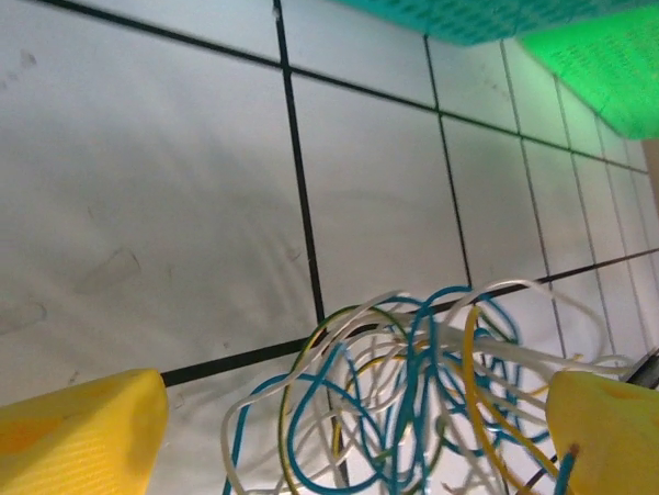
Q1. What's the forward offset of the green basket at (632, 62) from the fingertips along the tool axis?
A1. 10.9 inches

Q2. how far to the teal basket at (456, 6) from gripper tips in each direction
A2. 1.8 inches to the right, then 3.1 inches up, then 5.7 inches forward

Q3. Which direction, up or down in its own view, must the hand go to point right at the green basket at (632, 62)?
A3. up

